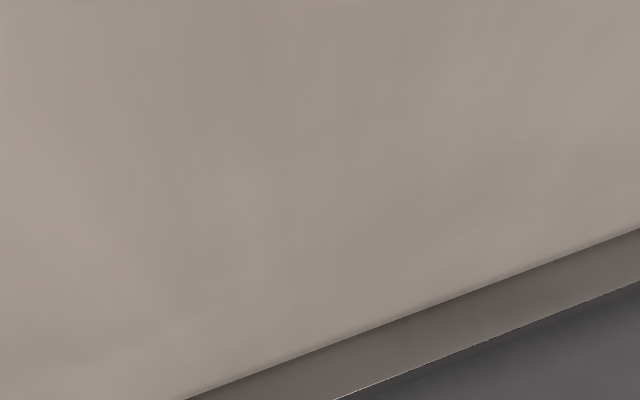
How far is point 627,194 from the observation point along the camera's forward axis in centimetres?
50.8

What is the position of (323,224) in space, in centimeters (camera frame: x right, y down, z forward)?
(0.2, 1.7, 33.9)

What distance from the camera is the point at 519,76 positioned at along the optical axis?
0.909ft

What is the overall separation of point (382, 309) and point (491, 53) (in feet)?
1.145

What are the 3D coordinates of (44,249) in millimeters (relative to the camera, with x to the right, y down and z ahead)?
(-144, 26, 258)

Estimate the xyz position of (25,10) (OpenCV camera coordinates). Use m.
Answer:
(-0.094, -0.060, 0.157)

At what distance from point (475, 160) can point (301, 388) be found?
13.83 inches

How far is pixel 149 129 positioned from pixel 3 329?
0.623 feet

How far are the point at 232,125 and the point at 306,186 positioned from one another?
7.6cm

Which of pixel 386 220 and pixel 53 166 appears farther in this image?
pixel 386 220

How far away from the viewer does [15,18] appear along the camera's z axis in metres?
0.158

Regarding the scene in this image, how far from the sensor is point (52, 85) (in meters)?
0.182

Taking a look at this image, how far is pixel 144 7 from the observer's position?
170 mm

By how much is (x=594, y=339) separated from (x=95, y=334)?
599mm

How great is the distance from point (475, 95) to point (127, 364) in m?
0.352

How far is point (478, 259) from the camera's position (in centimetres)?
51.4

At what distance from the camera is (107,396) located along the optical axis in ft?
1.536

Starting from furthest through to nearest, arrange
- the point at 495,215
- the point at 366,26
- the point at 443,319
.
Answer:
the point at 443,319 > the point at 495,215 > the point at 366,26

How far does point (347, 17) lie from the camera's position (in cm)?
20.3

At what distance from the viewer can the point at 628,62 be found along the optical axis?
30.4 centimetres

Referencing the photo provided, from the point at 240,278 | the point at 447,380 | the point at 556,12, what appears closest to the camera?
the point at 556,12

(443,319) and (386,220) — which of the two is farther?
(443,319)

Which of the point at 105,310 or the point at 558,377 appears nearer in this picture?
the point at 105,310
